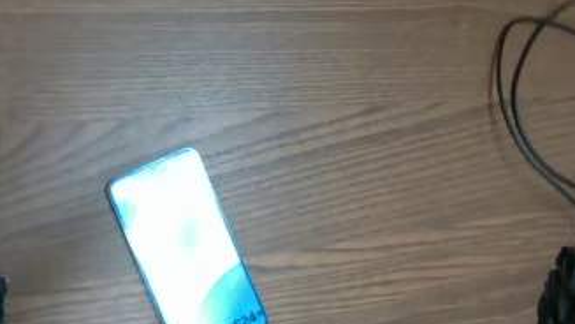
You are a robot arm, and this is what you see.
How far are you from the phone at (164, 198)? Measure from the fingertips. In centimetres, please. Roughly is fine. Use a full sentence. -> The gap between the jaw tips and the phone is about 37 centimeters.
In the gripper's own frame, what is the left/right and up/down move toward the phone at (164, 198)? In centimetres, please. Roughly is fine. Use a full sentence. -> The sideways and vertical offset from the gripper's axis to the phone at (164, 198) is 9 centimeters to the left and 21 centimeters down.
